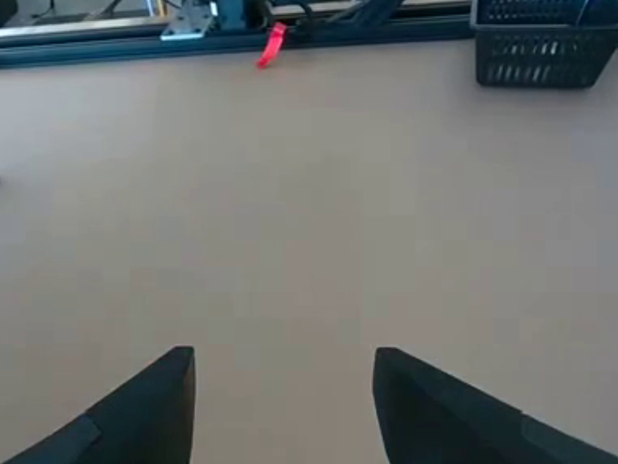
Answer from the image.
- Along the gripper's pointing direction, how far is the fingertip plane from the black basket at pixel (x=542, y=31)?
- ~0.333 metres
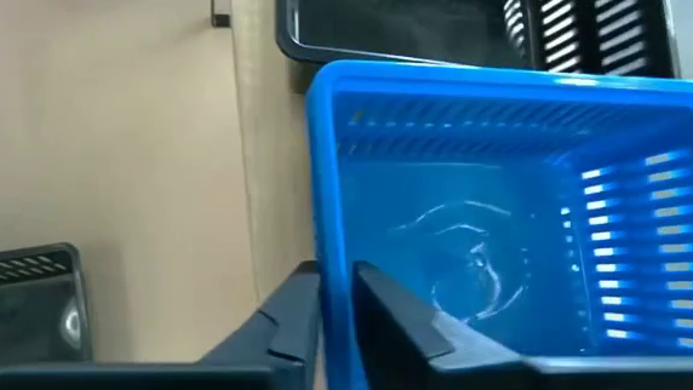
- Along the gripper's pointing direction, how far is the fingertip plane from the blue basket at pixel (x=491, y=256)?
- ~0.062 metres
